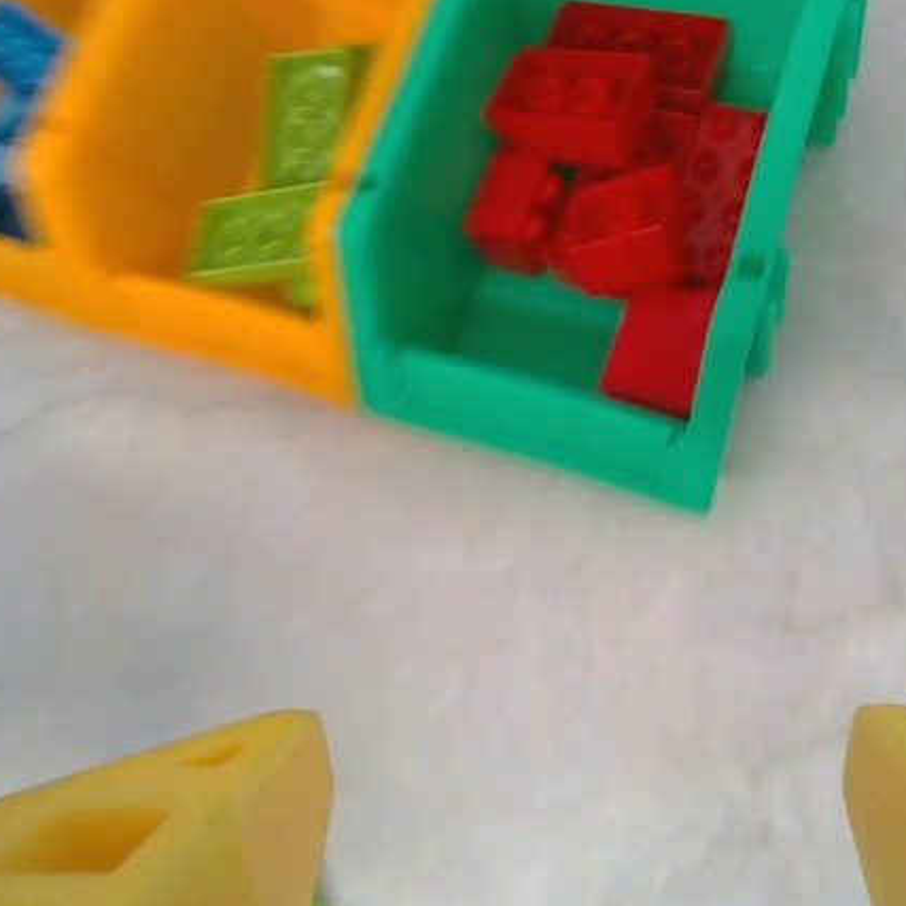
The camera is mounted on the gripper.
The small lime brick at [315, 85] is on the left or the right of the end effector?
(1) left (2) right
1
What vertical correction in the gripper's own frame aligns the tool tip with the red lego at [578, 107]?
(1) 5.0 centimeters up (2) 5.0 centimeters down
1
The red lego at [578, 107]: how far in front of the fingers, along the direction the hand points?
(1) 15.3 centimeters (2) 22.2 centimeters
2
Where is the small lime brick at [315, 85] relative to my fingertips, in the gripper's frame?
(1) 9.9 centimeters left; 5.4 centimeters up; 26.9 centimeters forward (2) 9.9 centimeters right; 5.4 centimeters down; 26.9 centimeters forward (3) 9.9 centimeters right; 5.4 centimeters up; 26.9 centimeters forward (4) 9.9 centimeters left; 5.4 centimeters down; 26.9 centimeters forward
1
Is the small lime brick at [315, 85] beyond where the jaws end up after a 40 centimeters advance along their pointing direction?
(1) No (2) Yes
1
